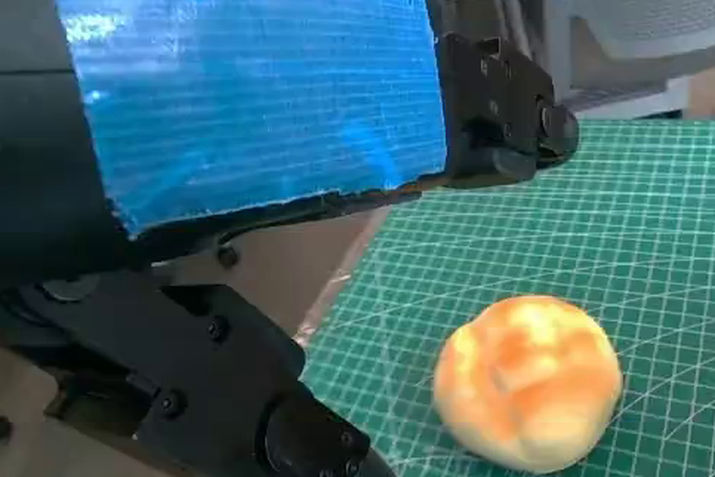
will need to grip the round bun at pixel <527, 384>, how wide is it
(in cm) Format: JSON
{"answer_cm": 7.4}

